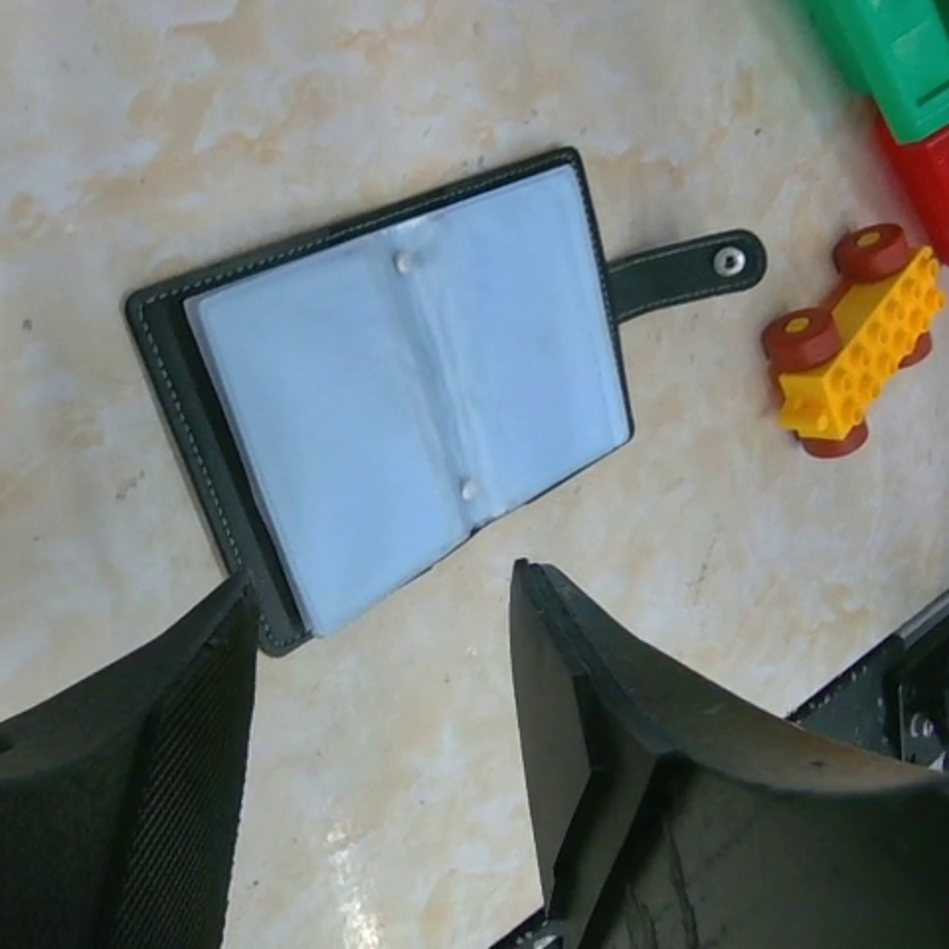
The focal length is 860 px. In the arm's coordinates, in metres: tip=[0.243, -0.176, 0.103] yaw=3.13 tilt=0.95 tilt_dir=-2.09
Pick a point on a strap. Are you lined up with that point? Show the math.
Strap: at (700, 267)
Going straight down, the gripper lands at: (210, 527)
Error right in the image ≈ 0.173 m
Error up in the image ≈ 0.079 m
Image right, in the arm's axes = (cos(yaw), sin(yaw)) = (cos(3.13), sin(3.13)) = (-1.000, 0.012)
Image up, in the arm's axes = (-sin(yaw), cos(yaw)) = (-0.012, -1.000)
Move = error right * image right + error up * image up = 0.173 * (-1.000, 0.012) + 0.079 * (-0.012, -1.000) = (-0.174, -0.077) m
Goal = tip + move = (0.243, -0.176) + (-0.174, -0.077) = (0.069, -0.253) m
Distance to move = sqrt((-0.174)^2 + (-0.077)^2) = 0.190 m
Lined up (within 0.02 m)? 0.190 >= 0.02, so no
